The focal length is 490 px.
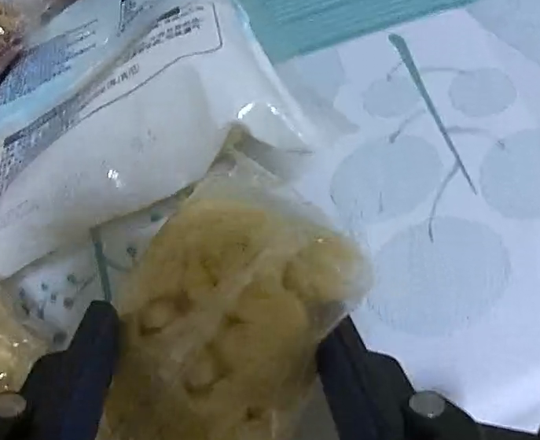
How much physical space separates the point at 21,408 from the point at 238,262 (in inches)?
2.32

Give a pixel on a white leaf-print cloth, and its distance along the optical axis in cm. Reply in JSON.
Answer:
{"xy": [488, 195], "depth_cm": 13.8}

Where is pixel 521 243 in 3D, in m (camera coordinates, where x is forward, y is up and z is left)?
(0.131, -0.008, -0.076)

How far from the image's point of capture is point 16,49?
16.9cm

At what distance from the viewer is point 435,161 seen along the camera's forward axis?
5.75 inches

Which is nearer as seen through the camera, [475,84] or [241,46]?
[241,46]

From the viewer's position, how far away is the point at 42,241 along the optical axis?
14.3cm

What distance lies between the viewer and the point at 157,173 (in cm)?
13.0

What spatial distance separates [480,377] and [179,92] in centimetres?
11.4

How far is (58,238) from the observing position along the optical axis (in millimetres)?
142

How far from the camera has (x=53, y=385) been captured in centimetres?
8.3

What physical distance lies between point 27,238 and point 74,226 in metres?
0.02

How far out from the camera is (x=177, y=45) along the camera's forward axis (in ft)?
0.41

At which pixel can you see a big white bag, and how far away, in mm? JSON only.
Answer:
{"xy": [128, 109], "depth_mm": 127}

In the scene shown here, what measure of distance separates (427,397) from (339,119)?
10.2cm

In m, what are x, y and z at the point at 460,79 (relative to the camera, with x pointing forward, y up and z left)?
(0.154, 0.047, -0.067)

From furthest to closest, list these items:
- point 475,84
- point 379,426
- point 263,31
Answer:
1. point 263,31
2. point 475,84
3. point 379,426

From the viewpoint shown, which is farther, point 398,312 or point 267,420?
point 398,312

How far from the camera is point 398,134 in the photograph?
0.15m
